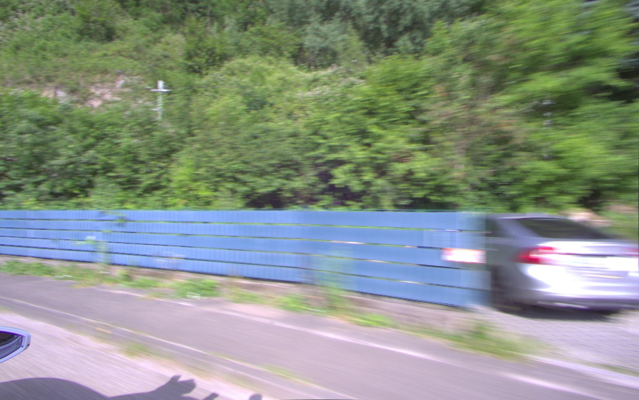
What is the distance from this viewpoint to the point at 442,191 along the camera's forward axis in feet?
35.8

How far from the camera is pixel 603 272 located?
401 cm

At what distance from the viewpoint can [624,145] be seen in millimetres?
9228

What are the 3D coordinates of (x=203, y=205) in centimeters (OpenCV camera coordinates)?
(-425, -2, 1197)

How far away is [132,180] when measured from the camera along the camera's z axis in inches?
491

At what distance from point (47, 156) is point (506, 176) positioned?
47.2ft

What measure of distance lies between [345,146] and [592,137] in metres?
7.31

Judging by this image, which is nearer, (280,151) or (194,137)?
(280,151)

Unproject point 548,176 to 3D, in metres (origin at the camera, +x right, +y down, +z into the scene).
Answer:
(6.53, -0.81, 9.34)

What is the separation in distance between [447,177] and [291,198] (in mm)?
6073

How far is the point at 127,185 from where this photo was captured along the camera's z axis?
40.2 feet

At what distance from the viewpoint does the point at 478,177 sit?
37.0ft

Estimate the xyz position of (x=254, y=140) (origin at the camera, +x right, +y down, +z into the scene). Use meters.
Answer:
(-2.61, -2.51, 12.95)

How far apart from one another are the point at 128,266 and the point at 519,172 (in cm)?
1194

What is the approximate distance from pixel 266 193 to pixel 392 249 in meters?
9.71

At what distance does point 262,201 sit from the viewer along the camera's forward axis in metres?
13.0

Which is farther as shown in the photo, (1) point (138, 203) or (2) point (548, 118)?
(1) point (138, 203)

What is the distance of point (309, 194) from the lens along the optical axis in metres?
13.4

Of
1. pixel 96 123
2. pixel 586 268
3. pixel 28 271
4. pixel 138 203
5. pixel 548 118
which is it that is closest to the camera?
pixel 586 268

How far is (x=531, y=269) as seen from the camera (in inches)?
166

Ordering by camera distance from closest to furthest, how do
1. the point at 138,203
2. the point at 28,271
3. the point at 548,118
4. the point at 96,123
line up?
the point at 28,271
the point at 548,118
the point at 138,203
the point at 96,123

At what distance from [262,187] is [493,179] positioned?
7.93m

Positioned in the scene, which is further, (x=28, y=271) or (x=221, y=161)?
(x=221, y=161)
